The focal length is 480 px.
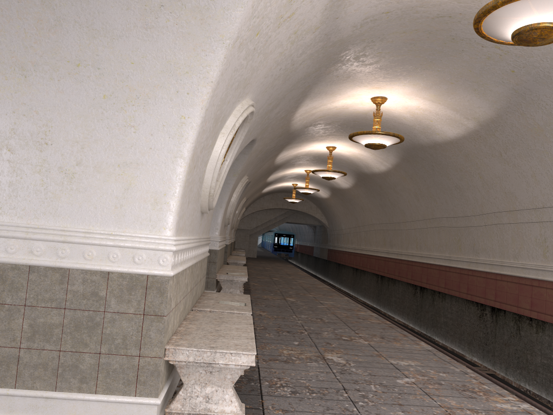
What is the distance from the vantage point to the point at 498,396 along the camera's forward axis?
444 cm

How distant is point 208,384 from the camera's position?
3249mm

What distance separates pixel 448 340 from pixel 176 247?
1031cm

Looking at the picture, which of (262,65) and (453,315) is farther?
(453,315)

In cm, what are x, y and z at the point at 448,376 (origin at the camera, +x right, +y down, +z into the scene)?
(180, 176, 501)

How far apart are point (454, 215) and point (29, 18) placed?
10374 mm

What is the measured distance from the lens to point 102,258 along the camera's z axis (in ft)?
10.2

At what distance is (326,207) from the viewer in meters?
25.7

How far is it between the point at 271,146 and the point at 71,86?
7563 millimetres

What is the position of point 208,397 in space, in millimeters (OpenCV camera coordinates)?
(-457, 1283, 3228)

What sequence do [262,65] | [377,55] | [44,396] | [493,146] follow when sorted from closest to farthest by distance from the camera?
1. [44,396]
2. [262,65]
3. [377,55]
4. [493,146]

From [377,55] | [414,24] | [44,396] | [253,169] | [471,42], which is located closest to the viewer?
[44,396]

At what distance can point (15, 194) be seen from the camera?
310 centimetres

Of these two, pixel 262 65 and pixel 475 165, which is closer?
pixel 262 65

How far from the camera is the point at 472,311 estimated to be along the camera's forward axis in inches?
420

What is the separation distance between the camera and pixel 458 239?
11.4 m

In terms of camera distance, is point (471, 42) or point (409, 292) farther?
point (409, 292)

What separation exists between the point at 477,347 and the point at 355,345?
5.49m

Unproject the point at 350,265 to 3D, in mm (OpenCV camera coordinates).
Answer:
(3485, 2724, 22475)

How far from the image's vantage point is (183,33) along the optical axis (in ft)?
9.34

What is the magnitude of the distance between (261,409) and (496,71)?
5.56 m

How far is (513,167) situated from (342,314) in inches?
157

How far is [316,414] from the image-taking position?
3.56 meters
